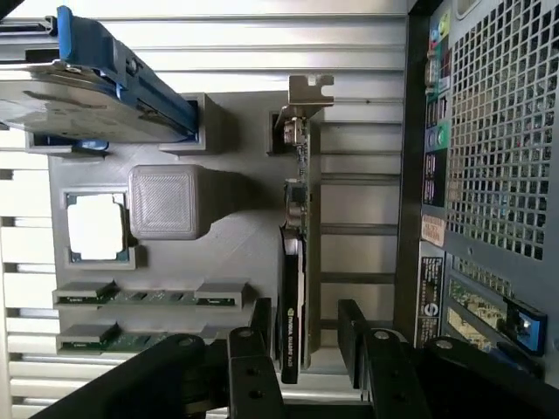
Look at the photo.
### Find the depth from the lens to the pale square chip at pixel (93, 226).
26 centimeters.

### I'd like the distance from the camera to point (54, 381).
30 centimeters.

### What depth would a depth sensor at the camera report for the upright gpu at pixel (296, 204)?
20 centimeters.

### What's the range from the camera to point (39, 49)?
11 centimeters.

